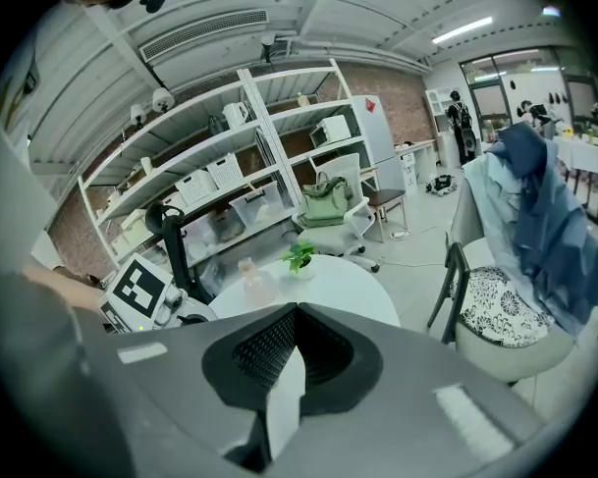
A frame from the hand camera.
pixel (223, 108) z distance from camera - 1112 mm
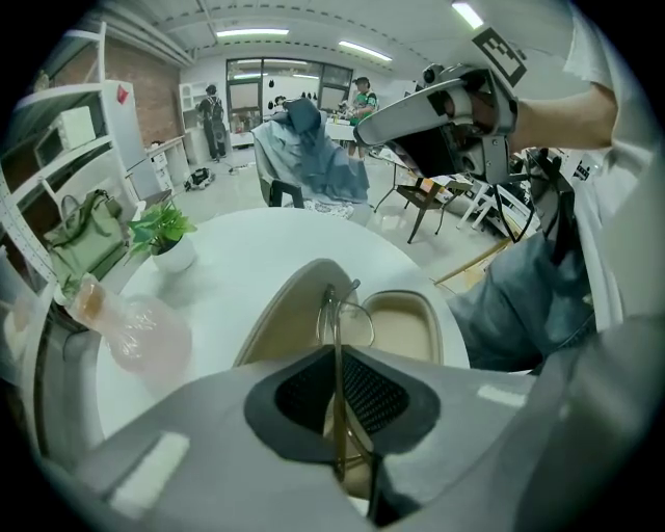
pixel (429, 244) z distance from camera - 1436 mm
